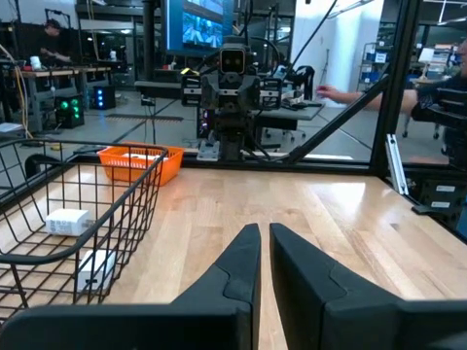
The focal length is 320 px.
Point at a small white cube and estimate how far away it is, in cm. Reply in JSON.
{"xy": [104, 261], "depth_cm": 31.5}
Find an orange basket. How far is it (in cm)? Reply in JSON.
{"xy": [129, 165], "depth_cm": 56.0}
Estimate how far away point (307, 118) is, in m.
1.203
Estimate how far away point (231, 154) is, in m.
0.751
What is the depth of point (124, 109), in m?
4.731
